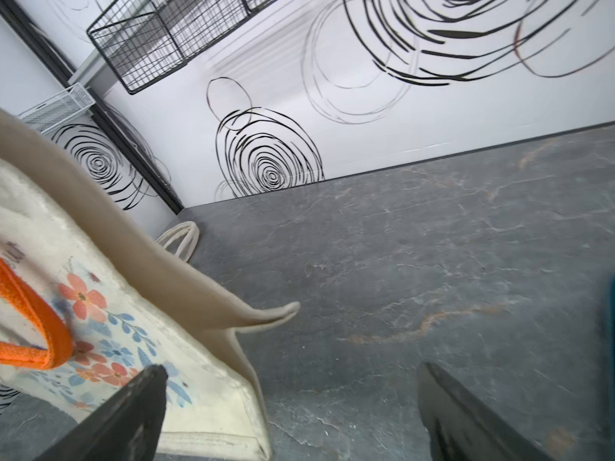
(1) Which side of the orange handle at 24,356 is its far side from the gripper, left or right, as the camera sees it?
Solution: left
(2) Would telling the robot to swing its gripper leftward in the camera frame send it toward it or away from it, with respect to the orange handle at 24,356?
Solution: toward it
